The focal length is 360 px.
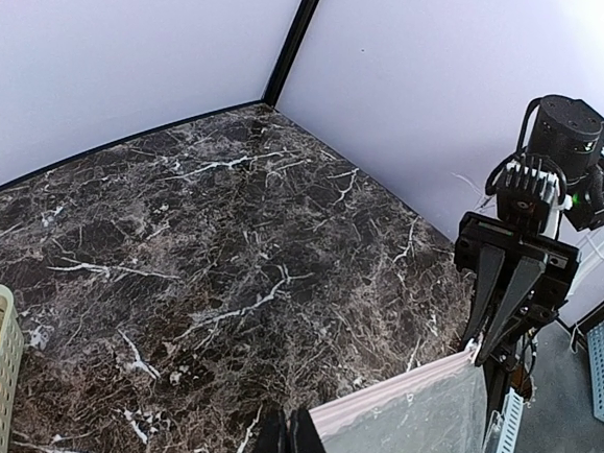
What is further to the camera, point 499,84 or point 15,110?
point 499,84

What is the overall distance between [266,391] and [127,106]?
0.52 metres

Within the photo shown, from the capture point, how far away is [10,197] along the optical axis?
1.281 ft

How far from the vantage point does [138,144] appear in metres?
0.57

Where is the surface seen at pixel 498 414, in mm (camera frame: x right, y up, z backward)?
(316, -294, -456)

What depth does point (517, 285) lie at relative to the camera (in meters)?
0.21

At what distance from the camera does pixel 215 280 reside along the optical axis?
1.470 ft

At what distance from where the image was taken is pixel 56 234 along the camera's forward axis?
39.1cm

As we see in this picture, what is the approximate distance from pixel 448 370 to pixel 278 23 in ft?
2.65

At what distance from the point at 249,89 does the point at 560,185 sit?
78.3 centimetres

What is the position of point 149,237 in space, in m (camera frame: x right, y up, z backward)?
(-0.205, -0.014, -0.452)

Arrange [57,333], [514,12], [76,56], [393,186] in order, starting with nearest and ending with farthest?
[57,333] → [76,56] → [514,12] → [393,186]

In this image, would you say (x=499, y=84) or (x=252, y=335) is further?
(x=499, y=84)

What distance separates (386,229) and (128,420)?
0.55m

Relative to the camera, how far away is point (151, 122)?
636 millimetres

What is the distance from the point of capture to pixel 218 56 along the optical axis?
0.67 metres

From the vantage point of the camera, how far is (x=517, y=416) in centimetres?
46.7

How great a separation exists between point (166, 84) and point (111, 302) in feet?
1.41

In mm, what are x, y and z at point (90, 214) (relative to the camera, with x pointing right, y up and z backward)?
(-291, 18, -434)

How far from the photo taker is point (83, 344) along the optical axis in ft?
1.04

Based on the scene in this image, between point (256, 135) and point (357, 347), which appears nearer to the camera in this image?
point (357, 347)

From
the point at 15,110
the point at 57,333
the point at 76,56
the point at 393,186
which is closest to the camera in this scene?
the point at 57,333

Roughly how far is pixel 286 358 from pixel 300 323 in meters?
0.06
